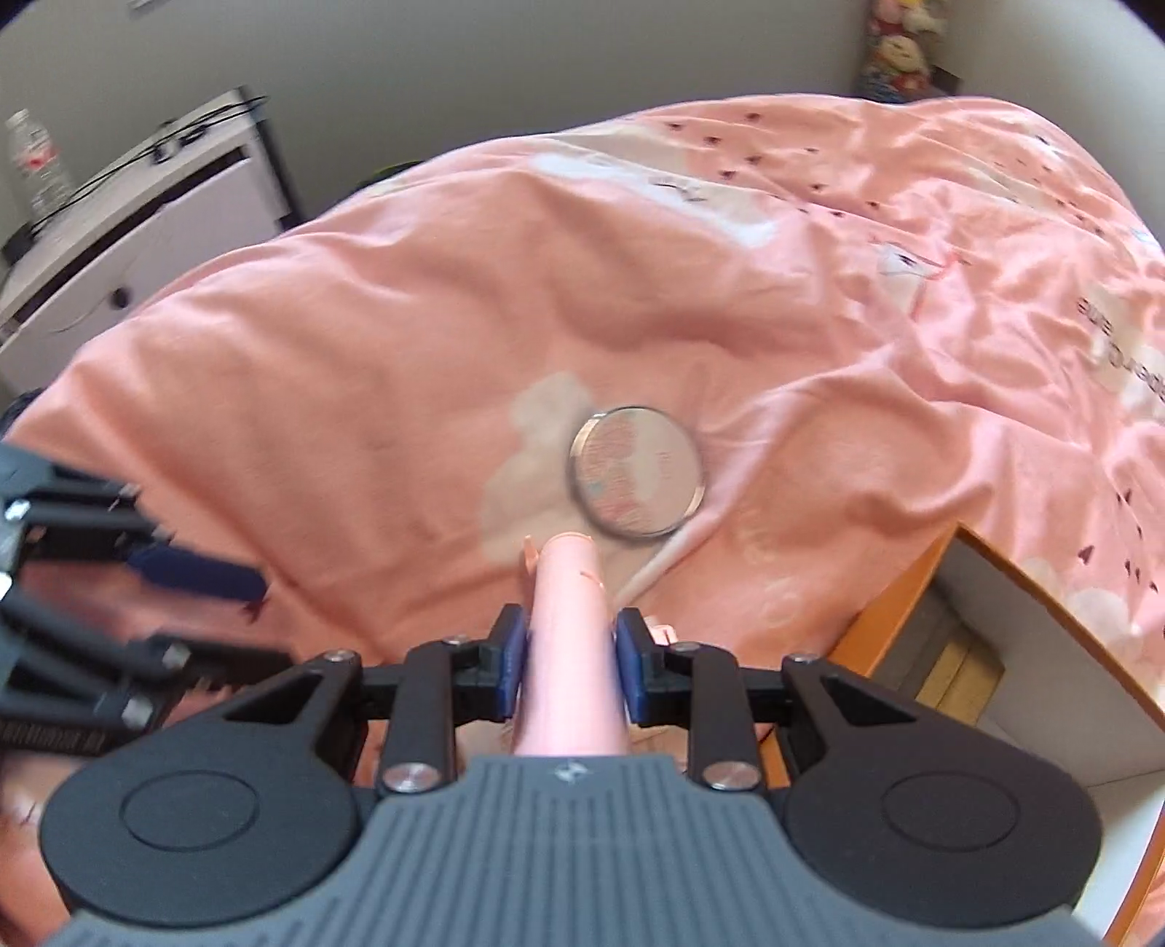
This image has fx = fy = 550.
I'd like the distance from the camera to the white cabinet.
Answer:
17.5 inches
how wide the compact is?
Answer:
2.9 inches
Depth comparison between the compact and the long pink tube-shaped gadget: which is farther?
Answer:
The compact
